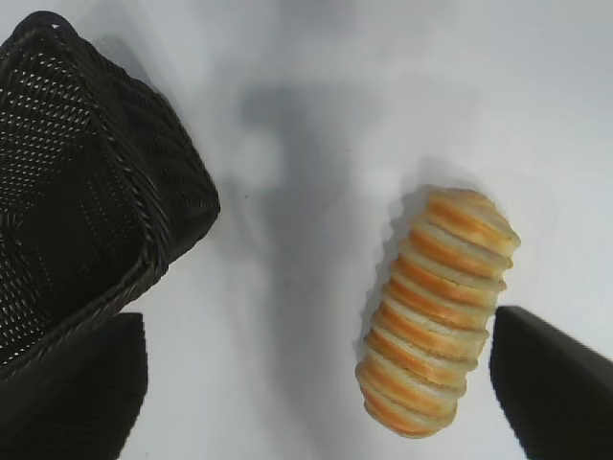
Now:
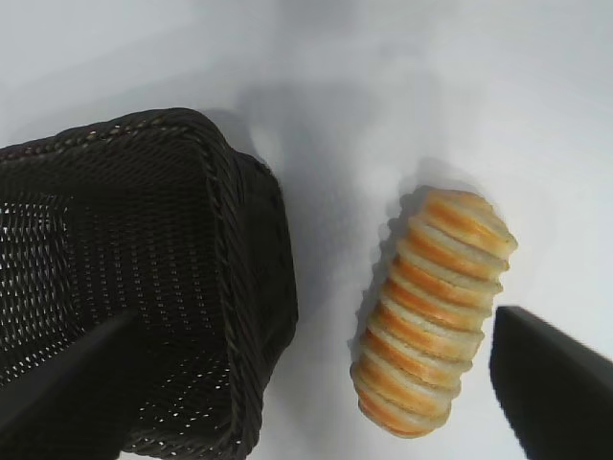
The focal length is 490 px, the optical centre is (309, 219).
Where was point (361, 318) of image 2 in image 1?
[365, 318]
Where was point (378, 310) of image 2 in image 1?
[382, 310]
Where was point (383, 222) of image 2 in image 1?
[385, 222]
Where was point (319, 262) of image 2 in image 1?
[322, 262]
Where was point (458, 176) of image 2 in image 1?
[459, 175]
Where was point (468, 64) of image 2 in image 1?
[468, 62]
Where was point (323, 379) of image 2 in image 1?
[328, 379]
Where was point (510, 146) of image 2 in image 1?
[512, 143]
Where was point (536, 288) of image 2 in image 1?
[540, 286]
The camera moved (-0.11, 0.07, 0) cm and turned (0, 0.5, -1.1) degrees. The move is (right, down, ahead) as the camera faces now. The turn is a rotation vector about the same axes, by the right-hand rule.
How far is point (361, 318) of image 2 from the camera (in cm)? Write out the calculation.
Same point in image 1: (365, 318)
Lens distortion: small
With the camera's turn undone = (365, 318) rotated by (0, -0.5, 1.1) degrees = (359, 319)
Disparity in x = 359 - 361 = -2 px, too small to triangulate
Depth by eye ≈ 31.9 cm
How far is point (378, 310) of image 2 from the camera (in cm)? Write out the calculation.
Same point in image 1: (382, 310)
Lens distortion: small
With the camera's turn undone = (382, 310) rotated by (0, -0.5, 1.1) degrees = (376, 311)
Disparity in x = 376 - 378 = -2 px, too small to triangulate
Depth by eye ≈ 28.4 cm
